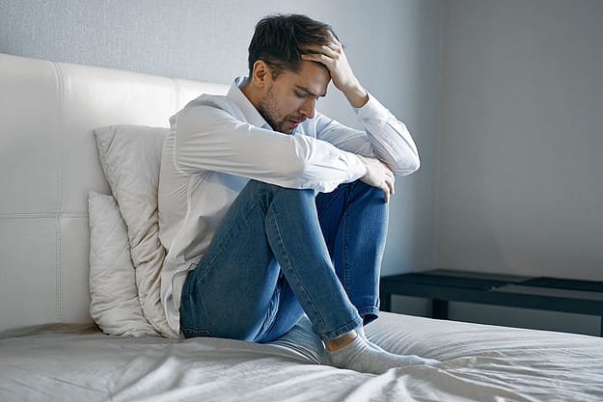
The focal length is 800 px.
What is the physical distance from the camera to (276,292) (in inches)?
68.8

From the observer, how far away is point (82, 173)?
1.90 meters

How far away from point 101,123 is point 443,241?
2.20 metres

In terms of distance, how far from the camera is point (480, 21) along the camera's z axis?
3658 mm

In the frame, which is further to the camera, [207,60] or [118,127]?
[207,60]

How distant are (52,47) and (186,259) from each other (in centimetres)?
69

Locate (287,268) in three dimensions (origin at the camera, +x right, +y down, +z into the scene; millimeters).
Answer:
(-28, 131, 1562)

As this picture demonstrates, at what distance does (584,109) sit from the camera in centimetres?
337

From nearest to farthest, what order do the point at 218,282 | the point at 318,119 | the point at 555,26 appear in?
the point at 218,282, the point at 318,119, the point at 555,26

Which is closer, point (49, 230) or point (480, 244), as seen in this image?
point (49, 230)

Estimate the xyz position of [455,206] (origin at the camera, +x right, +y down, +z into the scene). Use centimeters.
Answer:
(72, 3, 374)

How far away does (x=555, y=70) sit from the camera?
3.45m

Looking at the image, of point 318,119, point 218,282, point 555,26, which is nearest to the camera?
point 218,282

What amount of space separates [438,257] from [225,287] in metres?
2.29

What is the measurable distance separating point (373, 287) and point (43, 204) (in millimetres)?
767

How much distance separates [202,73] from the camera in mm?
2521

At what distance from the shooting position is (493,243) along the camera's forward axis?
363cm

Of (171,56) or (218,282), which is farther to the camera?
(171,56)

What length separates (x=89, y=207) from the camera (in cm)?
189

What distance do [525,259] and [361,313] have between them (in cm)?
196

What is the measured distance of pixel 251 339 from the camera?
1.74 meters

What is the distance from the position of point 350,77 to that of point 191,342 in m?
0.74

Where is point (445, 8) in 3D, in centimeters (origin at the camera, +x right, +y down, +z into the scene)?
(67, -91, 377)
